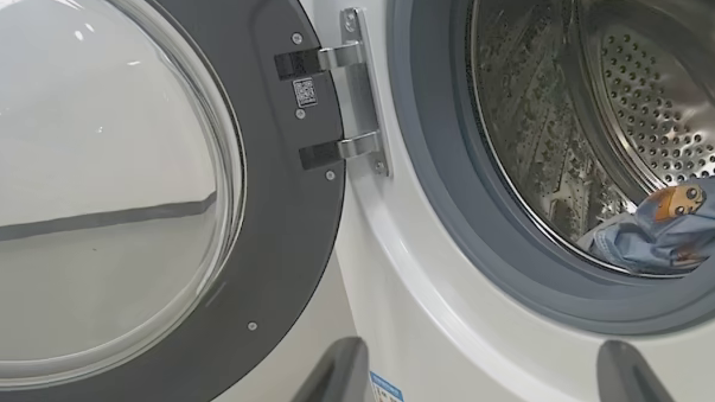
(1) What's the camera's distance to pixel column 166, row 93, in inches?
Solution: About 18.1 in
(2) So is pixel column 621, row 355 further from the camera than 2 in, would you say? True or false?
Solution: True
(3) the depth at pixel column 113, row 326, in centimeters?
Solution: About 48.6 cm
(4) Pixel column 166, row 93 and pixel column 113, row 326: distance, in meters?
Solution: About 0.185 m
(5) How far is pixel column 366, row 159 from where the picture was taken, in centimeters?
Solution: About 56.2 cm
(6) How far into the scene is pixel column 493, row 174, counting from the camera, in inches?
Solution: About 21.1 in
